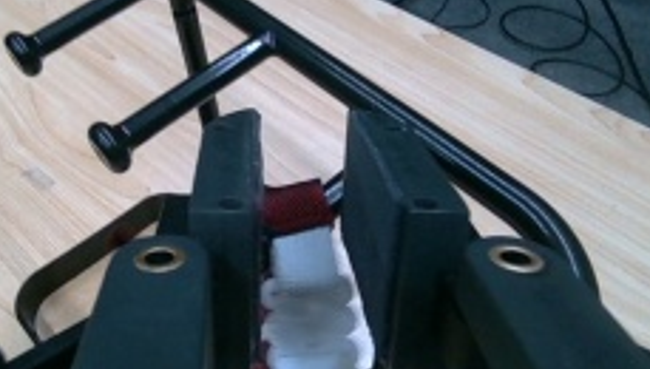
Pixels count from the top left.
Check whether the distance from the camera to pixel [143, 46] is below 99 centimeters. yes
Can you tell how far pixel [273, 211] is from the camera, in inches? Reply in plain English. Relative to the camera, pixel [273, 211] sits at a depth of 3.7 inches.
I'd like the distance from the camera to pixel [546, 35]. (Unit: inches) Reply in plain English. The distance between the lens and pixel [546, 35] is 56.4 inches.
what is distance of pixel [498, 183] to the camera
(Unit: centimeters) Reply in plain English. Along the camera's viewing axis, pixel [498, 183] is 12.1 centimeters out.
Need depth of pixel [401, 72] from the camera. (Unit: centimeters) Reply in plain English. The camera is separated from pixel [401, 72] by 42.0 centimeters.
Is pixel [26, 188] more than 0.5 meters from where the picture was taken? no
